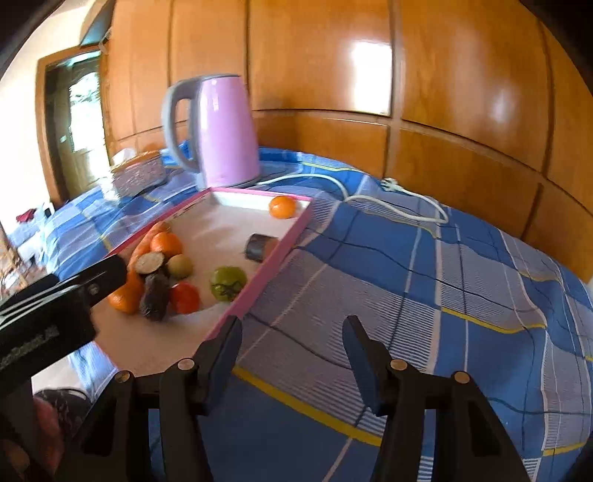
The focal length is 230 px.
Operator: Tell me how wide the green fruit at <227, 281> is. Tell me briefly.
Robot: Approximately 30 millimetres.
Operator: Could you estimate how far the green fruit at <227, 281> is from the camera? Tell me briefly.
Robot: Estimated at 180 millimetres.
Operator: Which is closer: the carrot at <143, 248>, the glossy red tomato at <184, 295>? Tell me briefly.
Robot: The glossy red tomato sits closer.
